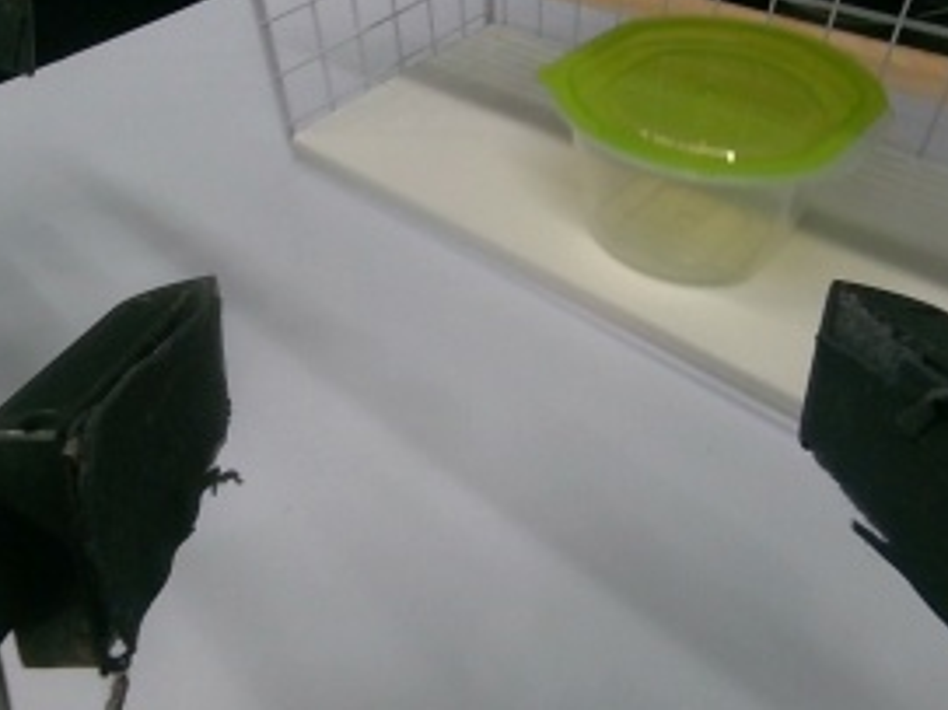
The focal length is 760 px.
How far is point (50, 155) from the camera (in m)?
0.402
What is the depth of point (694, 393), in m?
0.260
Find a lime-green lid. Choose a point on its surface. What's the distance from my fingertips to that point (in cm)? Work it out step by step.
Where the fingertips would meet: at (499, 334), depth ≈ 11.2 cm
Lime-green lid: at (718, 134), depth ≈ 24.3 cm
Forward = object depth − fingertip depth = 24.3 − 11.2 = 13.1 cm
Right of the fingertips ≈ 8.1 cm
Down from the fingertips ≈ -5.6 cm
Total distance = √(forward² + right² + down²) = √(13.1² + 8.1² + (-5.6)²) = 16.4 cm
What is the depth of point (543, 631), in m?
0.206
